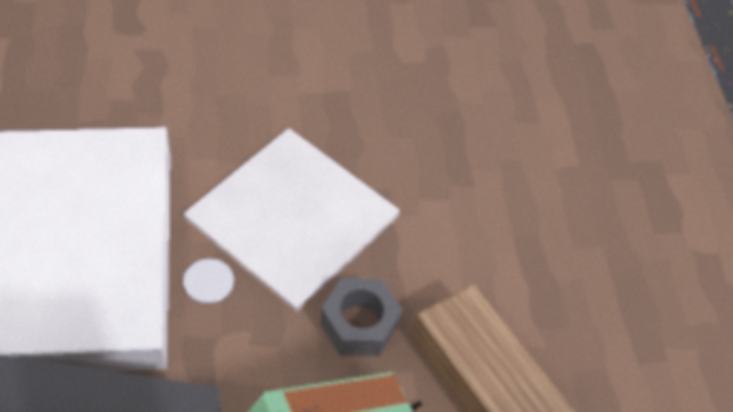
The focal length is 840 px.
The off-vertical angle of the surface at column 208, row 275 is 90°.
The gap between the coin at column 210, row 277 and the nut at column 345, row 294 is 46 millimeters.
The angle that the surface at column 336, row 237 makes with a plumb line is 90°.
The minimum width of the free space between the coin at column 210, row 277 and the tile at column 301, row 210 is 6 millimeters.
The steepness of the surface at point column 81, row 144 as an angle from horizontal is 0°.
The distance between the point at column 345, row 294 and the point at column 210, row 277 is 68 millimeters.
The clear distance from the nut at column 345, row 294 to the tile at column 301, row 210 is 9 millimeters.
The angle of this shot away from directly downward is 36°.
